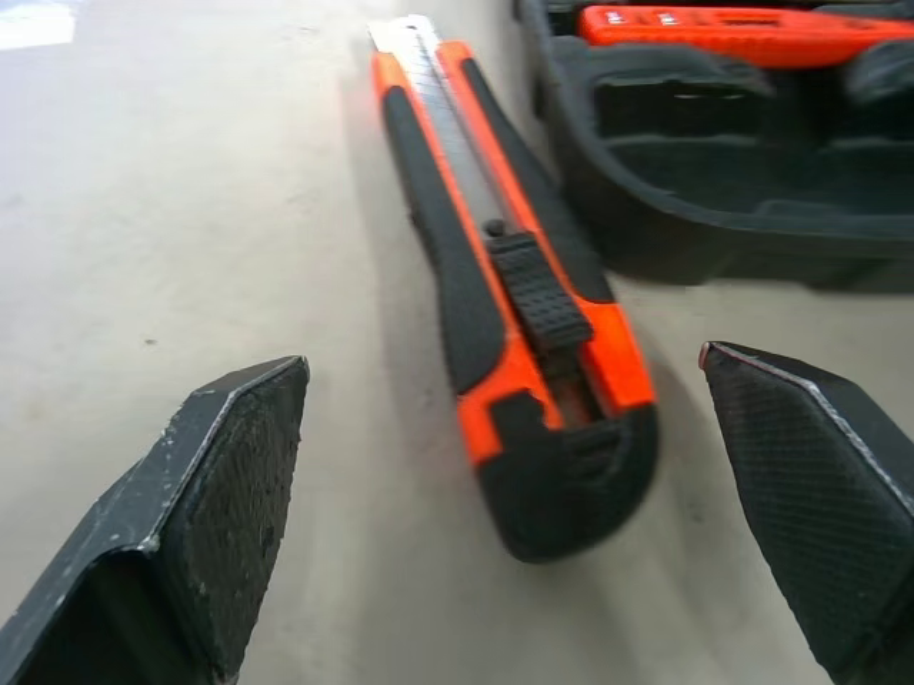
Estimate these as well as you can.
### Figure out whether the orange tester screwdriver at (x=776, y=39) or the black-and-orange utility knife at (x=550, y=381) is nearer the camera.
the black-and-orange utility knife

